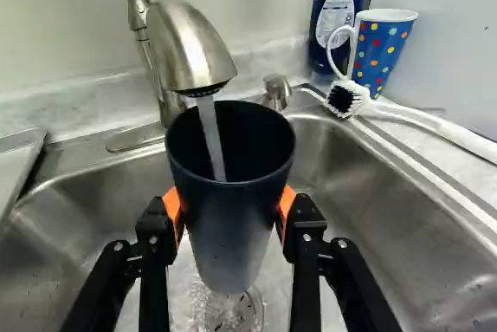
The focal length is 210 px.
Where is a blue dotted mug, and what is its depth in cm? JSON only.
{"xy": [380, 32], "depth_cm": 31.9}
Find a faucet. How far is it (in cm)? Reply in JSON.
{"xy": [188, 61], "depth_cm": 12.7}
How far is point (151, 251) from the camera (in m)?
0.115
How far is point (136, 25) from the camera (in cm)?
27.0
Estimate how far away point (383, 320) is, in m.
0.082
